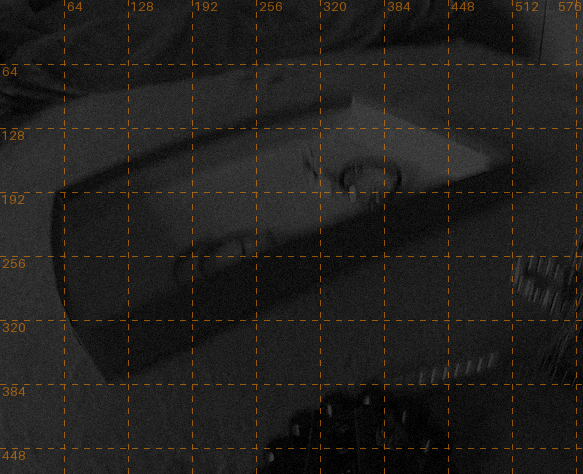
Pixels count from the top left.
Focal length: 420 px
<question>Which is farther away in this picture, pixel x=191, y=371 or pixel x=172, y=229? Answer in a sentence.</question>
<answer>Comparing pixel x=191, y=371 with pixel x=172, y=229, the object at greater depth is pixel x=172, y=229.</answer>
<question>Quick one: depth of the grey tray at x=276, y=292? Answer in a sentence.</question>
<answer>By my estimate, the grey tray at x=276, y=292 is 0.208 m from the camera.</answer>
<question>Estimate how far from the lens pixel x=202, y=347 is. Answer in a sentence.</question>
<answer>Pixel x=202, y=347 sits 0.194 m from the camera.</answer>
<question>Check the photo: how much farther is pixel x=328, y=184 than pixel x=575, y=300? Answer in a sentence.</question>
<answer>The front-to-back separation from pixel x=575, y=300 back to pixel x=328, y=184 is 0.166 m.</answer>
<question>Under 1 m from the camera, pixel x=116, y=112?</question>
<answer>Yes.</answer>
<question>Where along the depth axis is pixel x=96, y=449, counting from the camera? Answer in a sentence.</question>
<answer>Pixel x=96, y=449 lies at roughly 0.150 m from the camera.</answer>
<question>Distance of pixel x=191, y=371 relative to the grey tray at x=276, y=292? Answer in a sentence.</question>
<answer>Pixel x=191, y=371 lies at a distance from the grey tray at x=276, y=292 of about 0.057 m.</answer>
